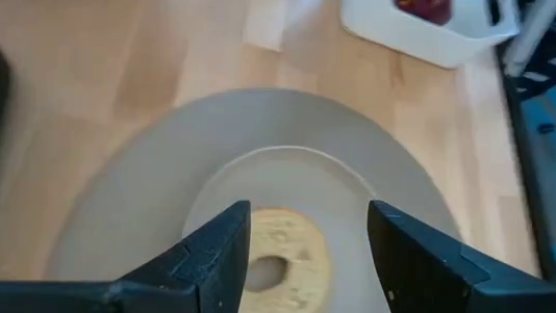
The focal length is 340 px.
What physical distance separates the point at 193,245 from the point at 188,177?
218 mm

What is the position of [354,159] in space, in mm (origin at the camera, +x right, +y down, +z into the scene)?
(78, 3, 346)

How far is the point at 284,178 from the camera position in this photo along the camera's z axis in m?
0.308

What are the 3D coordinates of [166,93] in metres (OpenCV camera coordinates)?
(-0.101, -0.058, 0.305)

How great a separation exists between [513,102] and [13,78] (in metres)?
0.582

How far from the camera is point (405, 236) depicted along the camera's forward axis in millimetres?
80

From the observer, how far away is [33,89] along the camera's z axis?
267 mm

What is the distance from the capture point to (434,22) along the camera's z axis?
1.316 feet

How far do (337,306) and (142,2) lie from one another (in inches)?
13.23

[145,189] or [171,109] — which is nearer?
[145,189]

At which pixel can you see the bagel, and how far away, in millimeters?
[279,268], 274 millimeters

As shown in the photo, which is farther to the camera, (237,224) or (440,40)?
(440,40)

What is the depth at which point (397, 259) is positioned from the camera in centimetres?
8.5

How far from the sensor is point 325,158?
329mm

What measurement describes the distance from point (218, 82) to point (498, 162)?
358mm

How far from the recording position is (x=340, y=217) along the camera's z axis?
31.3cm

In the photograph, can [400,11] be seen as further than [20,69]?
Yes

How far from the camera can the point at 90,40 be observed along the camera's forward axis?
0.297m
